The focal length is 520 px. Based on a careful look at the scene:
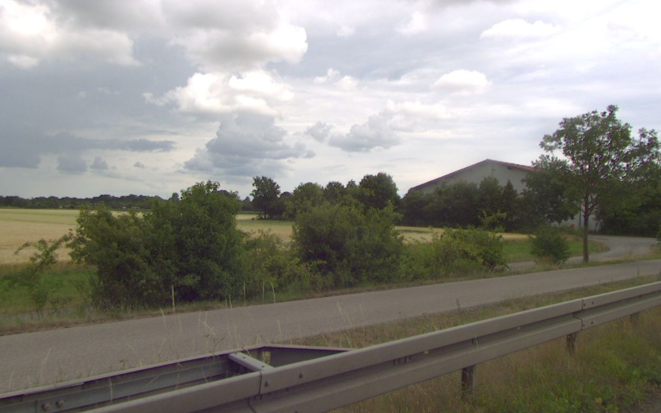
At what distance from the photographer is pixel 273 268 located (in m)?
11.7

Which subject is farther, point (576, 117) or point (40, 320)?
point (576, 117)

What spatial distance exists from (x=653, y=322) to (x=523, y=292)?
4.49 metres

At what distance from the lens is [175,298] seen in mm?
10004

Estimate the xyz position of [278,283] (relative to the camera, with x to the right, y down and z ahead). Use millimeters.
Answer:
(-1086, 1549, 10854)

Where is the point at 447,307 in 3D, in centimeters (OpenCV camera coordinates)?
(206, 174, 954)

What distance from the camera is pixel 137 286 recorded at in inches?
391

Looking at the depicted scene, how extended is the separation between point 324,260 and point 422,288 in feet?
8.56

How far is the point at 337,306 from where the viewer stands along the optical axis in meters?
9.30

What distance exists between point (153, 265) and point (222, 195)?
212 centimetres

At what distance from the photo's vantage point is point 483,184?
66.0 m

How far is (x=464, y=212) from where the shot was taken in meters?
68.0

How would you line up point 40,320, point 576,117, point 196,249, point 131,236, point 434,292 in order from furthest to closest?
point 576,117 → point 434,292 → point 196,249 → point 131,236 → point 40,320

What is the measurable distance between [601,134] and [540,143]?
2714mm

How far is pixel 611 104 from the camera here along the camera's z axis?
77.5 ft

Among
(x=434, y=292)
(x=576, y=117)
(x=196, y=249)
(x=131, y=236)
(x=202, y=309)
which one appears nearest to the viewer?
(x=202, y=309)

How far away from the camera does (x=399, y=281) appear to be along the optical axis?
14.1 meters

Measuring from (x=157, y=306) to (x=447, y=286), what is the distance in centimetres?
680

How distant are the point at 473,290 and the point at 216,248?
231 inches

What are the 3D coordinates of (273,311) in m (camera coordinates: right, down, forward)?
(-0.96, 1.68, 8.64)

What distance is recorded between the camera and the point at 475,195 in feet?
223

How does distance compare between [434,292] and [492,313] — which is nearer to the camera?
[492,313]

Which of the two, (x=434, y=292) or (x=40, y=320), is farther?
(x=434, y=292)
